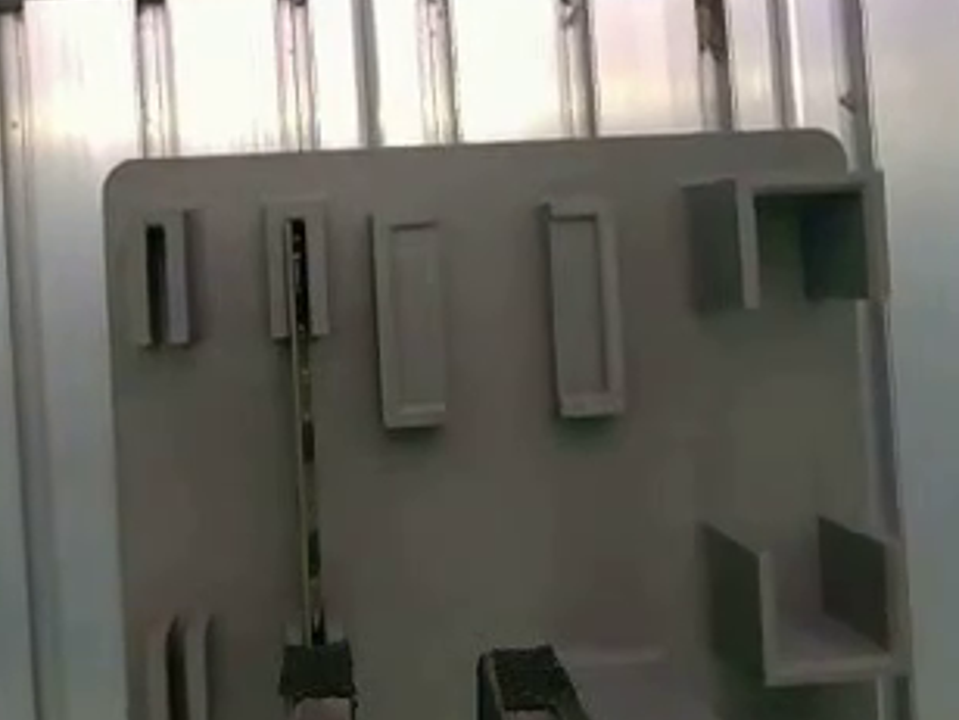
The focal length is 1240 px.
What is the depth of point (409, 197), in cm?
33.8
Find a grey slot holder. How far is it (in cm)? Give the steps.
Position in the image: (826, 637)
Edge pixels: (708, 608), (894, 597)
Apparent size = √((894 − 708)² + (608 − 597)²) = 186 px
Actual size ≈ 4.8 cm
Distance = focal length × actual size ÷ apparent size = 1240 × 4.8 ÷ 186 = 32.0 cm
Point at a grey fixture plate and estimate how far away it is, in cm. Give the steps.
Position in the image: (590, 347)
Edge pixels: (127, 557), (870, 522)
Apparent size = √((870 − 127)² + (557 − 522)²) = 744 px
Actual size ≈ 20.6 cm
Distance = focal length × actual size ÷ apparent size = 1240 × 20.6 ÷ 744 = 34.3 cm
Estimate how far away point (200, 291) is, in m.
0.336
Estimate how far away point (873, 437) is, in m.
0.350
